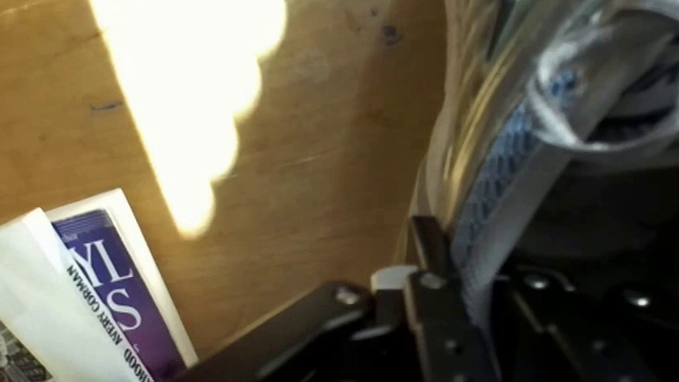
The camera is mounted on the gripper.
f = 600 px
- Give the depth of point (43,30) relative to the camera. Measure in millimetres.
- about 258 mm
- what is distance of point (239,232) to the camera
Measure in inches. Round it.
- about 11 in
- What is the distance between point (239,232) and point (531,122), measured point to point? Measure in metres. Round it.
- about 0.19 m
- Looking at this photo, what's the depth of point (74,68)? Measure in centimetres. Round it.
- about 26 cm
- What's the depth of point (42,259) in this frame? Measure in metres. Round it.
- about 0.24 m
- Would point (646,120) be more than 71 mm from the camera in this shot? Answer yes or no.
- yes
